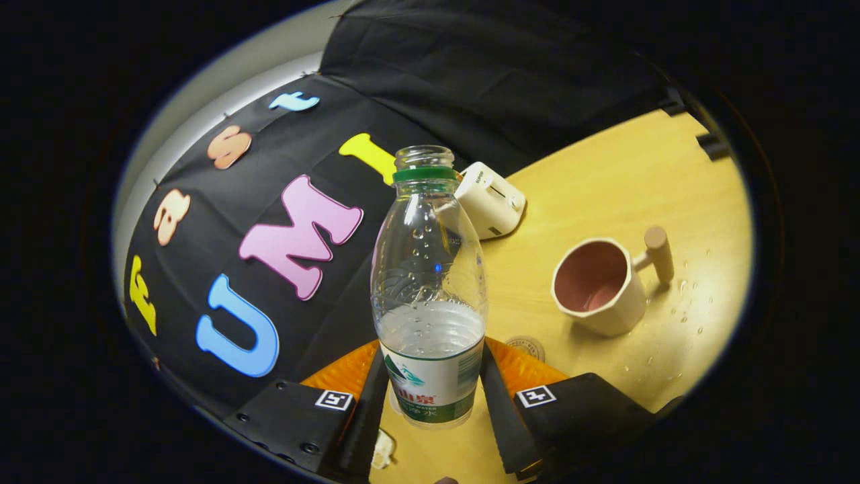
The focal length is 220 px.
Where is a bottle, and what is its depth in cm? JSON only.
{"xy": [428, 283], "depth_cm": 9.0}
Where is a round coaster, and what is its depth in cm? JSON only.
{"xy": [524, 343], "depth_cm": 26.8}
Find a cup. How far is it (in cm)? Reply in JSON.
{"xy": [598, 291], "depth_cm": 19.7}
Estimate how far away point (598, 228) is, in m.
0.288
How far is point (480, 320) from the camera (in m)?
0.099
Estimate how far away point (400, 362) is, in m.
0.093
